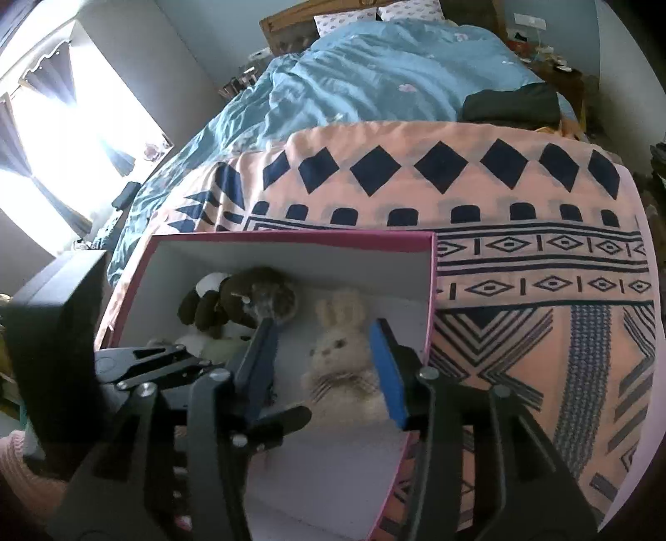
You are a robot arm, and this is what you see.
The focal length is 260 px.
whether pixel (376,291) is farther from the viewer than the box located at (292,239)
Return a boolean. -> true
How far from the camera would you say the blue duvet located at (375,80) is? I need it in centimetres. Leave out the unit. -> 70.2
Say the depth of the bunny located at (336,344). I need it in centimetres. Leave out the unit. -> 19.2
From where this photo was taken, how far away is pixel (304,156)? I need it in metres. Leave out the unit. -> 0.361
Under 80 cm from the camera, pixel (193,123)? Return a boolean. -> false
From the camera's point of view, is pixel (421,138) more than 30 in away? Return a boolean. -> false
